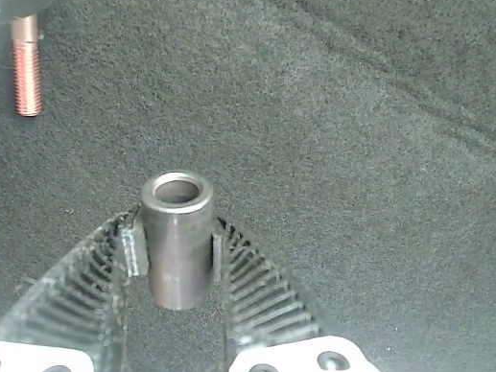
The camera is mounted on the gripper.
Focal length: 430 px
How long is the upright dark metal sleeve at its longest point (centimeters)?
4.1 cm
Would you say the bolt or the upright dark metal sleeve is farther from the camera?
the bolt
Please compute the straight-line distance between the bolt at (25, 66) and the upright dark metal sleeve at (177, 241). Answer in centimeters.
11.0 cm
To pick up the upright dark metal sleeve, how wide is it across (centimeters)?
1.8 cm
